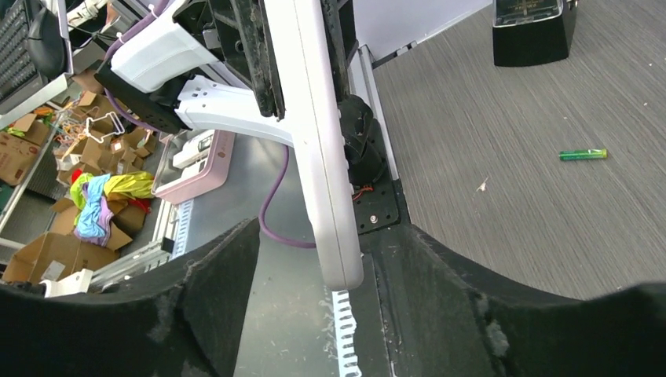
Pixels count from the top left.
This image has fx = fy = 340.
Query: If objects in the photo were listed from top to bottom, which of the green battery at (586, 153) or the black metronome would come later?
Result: the green battery
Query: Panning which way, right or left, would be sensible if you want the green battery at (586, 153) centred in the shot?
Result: right
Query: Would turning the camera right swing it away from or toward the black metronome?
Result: toward
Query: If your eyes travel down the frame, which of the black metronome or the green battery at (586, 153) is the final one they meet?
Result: the green battery
